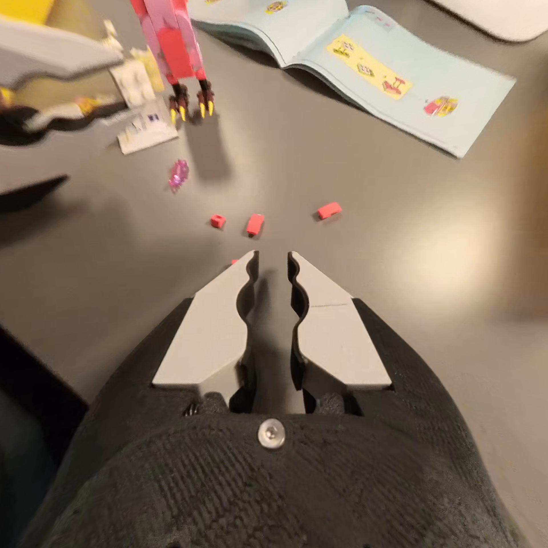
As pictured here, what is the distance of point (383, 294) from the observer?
0.158 m

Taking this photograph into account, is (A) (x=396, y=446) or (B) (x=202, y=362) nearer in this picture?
(A) (x=396, y=446)

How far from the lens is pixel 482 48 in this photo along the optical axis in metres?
0.245

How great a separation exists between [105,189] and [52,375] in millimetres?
169

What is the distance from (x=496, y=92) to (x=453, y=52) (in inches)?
2.67

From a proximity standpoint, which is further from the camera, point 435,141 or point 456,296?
point 435,141

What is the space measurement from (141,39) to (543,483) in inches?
19.27

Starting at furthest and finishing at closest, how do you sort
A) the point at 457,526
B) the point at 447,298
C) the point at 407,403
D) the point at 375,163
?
the point at 375,163
the point at 447,298
the point at 407,403
the point at 457,526

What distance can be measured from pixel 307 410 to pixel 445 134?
0.827ft

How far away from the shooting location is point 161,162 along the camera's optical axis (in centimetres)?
19.9

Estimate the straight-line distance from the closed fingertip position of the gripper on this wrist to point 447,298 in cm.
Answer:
12.2

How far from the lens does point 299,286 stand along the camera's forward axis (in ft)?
0.333

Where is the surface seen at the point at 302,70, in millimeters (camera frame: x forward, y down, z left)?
(236, -209, -29)

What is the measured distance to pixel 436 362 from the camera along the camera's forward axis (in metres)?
0.143

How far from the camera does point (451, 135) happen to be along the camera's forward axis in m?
0.203

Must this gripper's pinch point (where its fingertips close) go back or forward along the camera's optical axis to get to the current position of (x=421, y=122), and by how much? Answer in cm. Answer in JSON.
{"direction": "forward", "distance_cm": 5.6}

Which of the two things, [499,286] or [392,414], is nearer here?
[392,414]

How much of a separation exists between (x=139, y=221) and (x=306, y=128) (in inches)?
6.51

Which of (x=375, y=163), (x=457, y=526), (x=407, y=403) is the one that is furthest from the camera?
(x=375, y=163)

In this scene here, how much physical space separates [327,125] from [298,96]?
46mm

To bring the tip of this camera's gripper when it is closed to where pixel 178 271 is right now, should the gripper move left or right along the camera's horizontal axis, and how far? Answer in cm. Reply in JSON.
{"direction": "left", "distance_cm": 6.9}

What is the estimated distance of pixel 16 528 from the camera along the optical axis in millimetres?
160

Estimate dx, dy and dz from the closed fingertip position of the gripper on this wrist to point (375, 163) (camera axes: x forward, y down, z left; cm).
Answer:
(4.2, -8.0, -8.7)

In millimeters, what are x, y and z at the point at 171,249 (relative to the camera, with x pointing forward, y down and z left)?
(172, -19, 77)

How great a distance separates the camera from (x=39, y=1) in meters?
0.257

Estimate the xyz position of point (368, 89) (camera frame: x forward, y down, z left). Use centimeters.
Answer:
(22.0, -17.7, -9.0)

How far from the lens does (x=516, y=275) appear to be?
16.1cm
